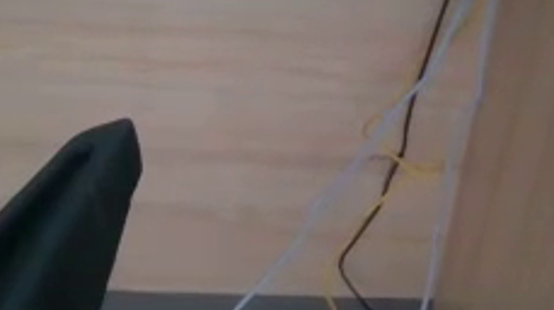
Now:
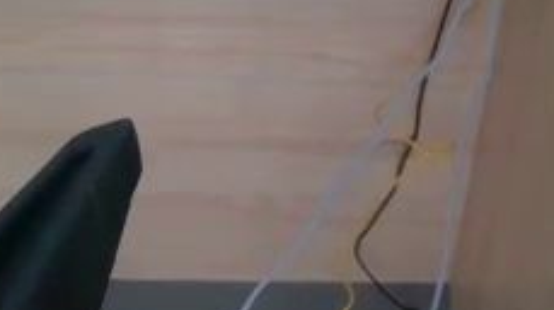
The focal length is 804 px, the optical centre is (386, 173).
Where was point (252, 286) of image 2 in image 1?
[237, 300]
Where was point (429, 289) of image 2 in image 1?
[414, 306]
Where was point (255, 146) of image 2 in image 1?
[240, 159]
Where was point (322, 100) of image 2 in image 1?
[310, 115]
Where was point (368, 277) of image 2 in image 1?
[352, 292]
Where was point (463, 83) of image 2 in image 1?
[452, 101]
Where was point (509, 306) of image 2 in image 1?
out of view
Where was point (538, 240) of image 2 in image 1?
[525, 265]
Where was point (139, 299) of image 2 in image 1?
out of view
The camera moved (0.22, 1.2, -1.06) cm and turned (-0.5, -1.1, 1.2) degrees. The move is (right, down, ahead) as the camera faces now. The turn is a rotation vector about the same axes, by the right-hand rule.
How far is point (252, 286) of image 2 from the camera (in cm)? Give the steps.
Same point in image 1: (237, 300)
Lens distortion: small
With the camera's turn undone = (237, 300) rotated by (0.5, 1.1, -1.2) degrees = (256, 295)
Parallax in y = 295 - 286 = 9 px, too small to triangulate
Depth by eye: about 127.2 cm
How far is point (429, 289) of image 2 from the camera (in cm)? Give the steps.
Same point in image 1: (414, 306)
Lens distortion: small
With the camera's turn undone = (414, 306) rotated by (0.5, 1.1, -1.2) degrees = (432, 298)
Parallax in y = 298 - 289 = 9 px, too small to triangulate
Depth by eye: about 128.5 cm
